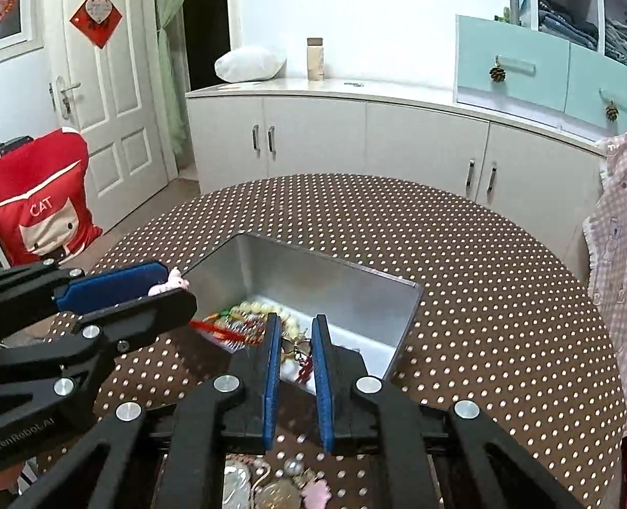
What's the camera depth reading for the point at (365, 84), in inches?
42.9
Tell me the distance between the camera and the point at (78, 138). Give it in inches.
29.3
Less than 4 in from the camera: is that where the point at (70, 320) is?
No.
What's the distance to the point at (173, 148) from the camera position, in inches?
84.3
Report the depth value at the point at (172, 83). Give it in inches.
75.7
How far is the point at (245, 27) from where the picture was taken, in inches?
51.0
